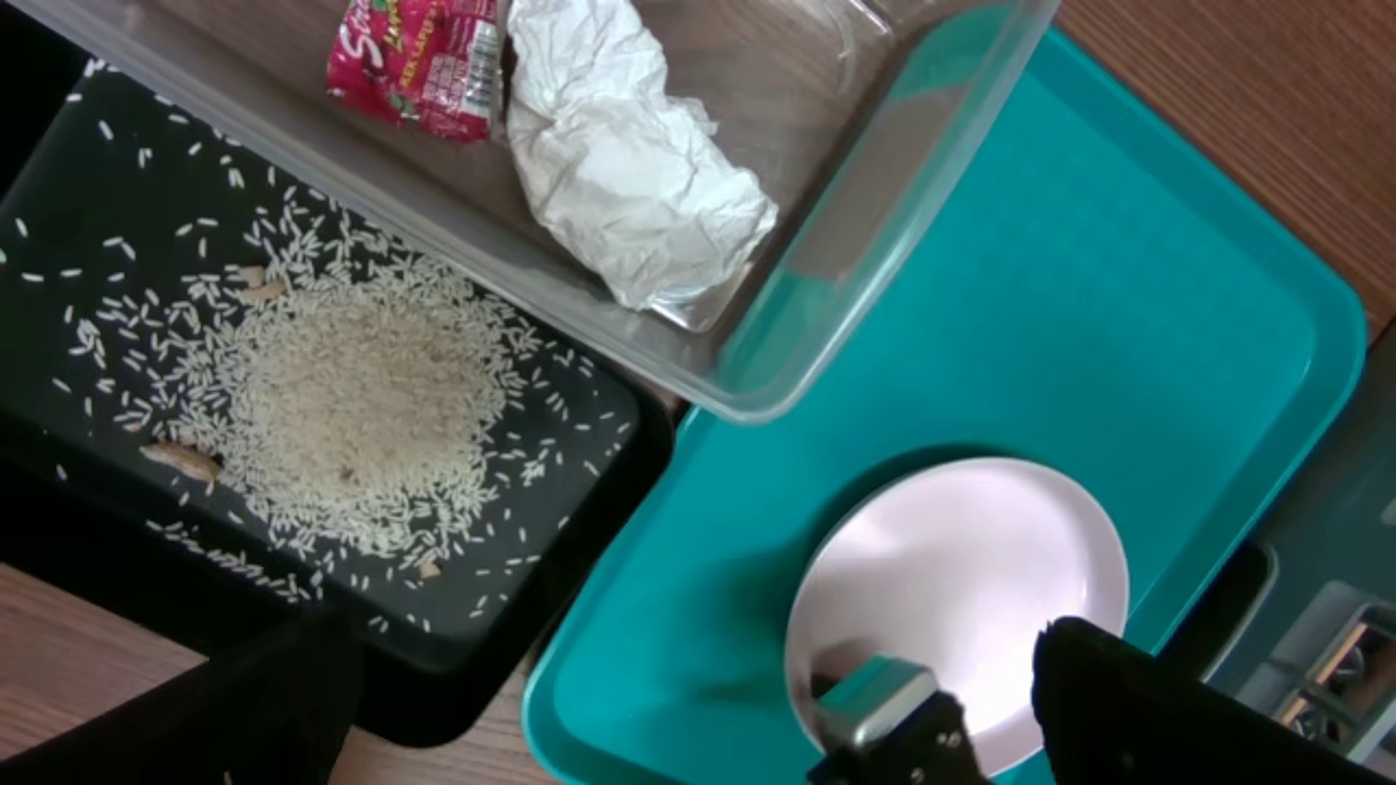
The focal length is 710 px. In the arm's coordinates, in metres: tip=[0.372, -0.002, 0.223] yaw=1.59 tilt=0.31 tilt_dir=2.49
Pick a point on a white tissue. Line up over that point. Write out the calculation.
White tissue: pixel (642, 199)
Spot straight below the gripper: (600, 362)
Error right in the picture ≈ 0.013 m
Error up in the picture ≈ 0.068 m
Picture right, in the arm's axes = (cos(yaw), sin(yaw)) = (cos(1.59), sin(1.59)) = (-0.019, 1.000)
Picture up, in the arm's axes = (-sin(yaw), cos(yaw)) = (-1.000, -0.019)
Move = error right × picture right + error up × picture up = 0.013 × (-0.019, 1.000) + 0.068 × (-1.000, -0.019) = (-0.068, 0.012) m
New position = tip + move = (0.372, -0.002) + (-0.068, 0.012) = (0.304, 0.010) m
Length of the move = √((-0.068)² + 0.012²) = 0.069 m
Lined up before the move (within 0.02 m)? 0.069 ≥ 0.02, so no
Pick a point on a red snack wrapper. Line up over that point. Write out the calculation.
Red snack wrapper: pixel (415, 57)
Spot straight below the gripper: (600, 362)
Error right in the picture ≈ -0.066 m
Error up in the picture ≈ 0.119 m
Picture right, in the arm's axes = (cos(yaw), sin(yaw)) = (cos(1.59), sin(1.59)) = (-0.019, 1.000)
Picture up, in the arm's axes = (-sin(yaw), cos(yaw)) = (-1.000, -0.019)
Move = error right × picture right + error up × picture up = -0.066 × (-0.019, 1.000) + 0.119 × (-1.000, -0.019) = (-0.118, -0.068) m
New position = tip + move = (0.372, -0.002) + (-0.118, -0.068) = (0.254, -0.070) m
Length of the move = √((-0.118)² + (-0.068)²) = 0.136 m
Lined up before the move (within 0.02 m)? 0.136 ≥ 0.02, so no
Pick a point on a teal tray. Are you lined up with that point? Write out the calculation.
Teal tray: pixel (1113, 334)
Spot straight below the gripper: (600, 362)
Error right in the picture ≈ 0.257 m
Error up in the picture ≈ 0.009 m
Picture right, in the arm's axes = (cos(yaw), sin(yaw)) = (cos(1.59), sin(1.59)) = (-0.019, 1.000)
Picture up, in the arm's axes = (-sin(yaw), cos(yaw)) = (-1.000, -0.019)
Move = error right × picture right + error up × picture up = 0.257 × (-0.019, 1.000) + 0.009 × (-1.000, -0.019) = (-0.014, 0.257) m
New position = tip + move = (0.372, -0.002) + (-0.014, 0.257) = (0.358, 0.255) m
Length of the move = √((-0.014)² + 0.257²) = 0.257 m
Lined up (within 0.02 m)? 0.257 ≥ 0.02, so no
